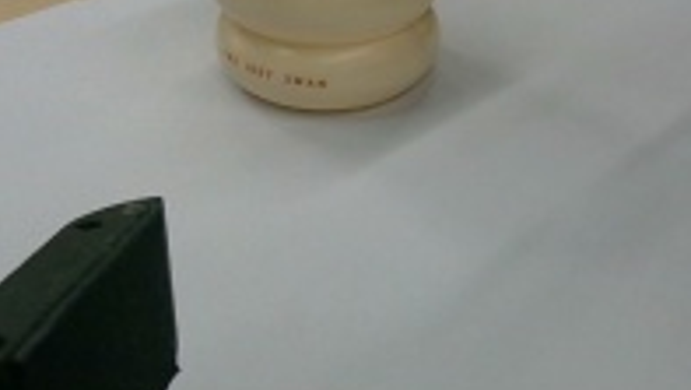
real distance pixel (96, 321) to pixel (341, 61)	244 mm
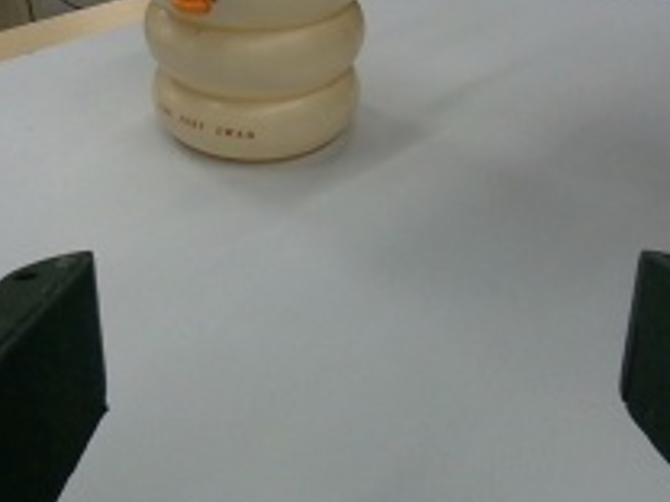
real distance pixel (355, 288) to the holder @ (252, 24)	115 mm
